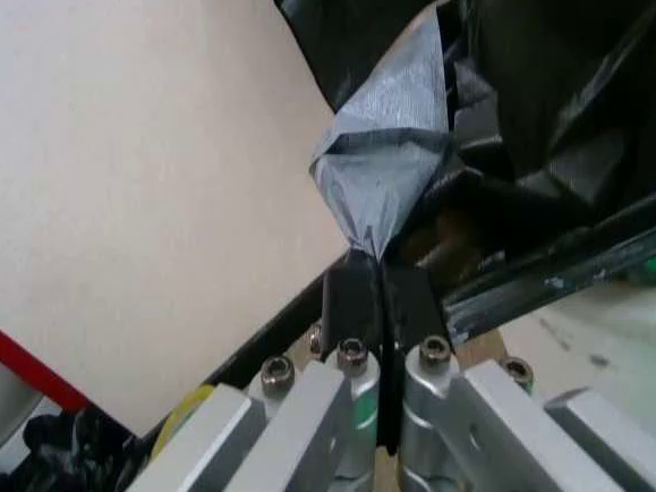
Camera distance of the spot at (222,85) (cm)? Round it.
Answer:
about 44 cm
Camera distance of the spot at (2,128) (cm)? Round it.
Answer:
about 40 cm
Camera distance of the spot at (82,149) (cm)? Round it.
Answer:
about 43 cm
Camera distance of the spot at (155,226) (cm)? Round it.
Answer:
about 48 cm
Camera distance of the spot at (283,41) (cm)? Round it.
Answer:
about 43 cm
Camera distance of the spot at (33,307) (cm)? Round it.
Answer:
about 48 cm
